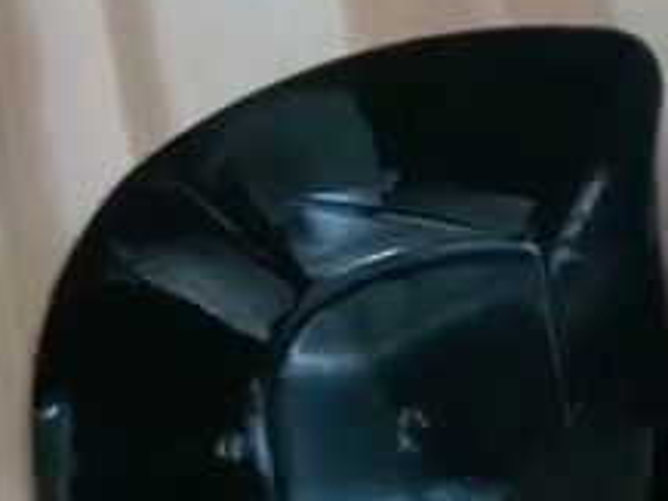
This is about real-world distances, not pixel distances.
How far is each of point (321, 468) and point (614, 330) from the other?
0.125ft

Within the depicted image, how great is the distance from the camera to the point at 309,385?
12.1 cm

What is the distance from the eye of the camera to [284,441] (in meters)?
0.12

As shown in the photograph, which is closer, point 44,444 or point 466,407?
point 466,407

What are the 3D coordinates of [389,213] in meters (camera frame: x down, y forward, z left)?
(-0.004, 0.119, -0.007)

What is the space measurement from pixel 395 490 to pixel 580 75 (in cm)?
5.2

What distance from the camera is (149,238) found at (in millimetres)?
132

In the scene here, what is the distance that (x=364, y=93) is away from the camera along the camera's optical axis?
121 millimetres

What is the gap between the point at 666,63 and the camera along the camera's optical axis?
123 mm

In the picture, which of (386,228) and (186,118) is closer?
(386,228)

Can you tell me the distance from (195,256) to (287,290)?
13mm

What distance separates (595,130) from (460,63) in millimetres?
18

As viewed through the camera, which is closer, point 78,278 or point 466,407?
point 466,407

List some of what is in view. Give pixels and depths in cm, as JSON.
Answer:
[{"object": "glossy black plate", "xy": [358, 348], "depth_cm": 12.0}]

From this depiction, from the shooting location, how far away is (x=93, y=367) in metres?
0.13

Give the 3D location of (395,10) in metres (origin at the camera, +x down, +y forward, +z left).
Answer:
(-0.035, 0.147, -0.009)

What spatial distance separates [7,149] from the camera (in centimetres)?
18.9

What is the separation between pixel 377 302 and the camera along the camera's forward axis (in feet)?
0.39
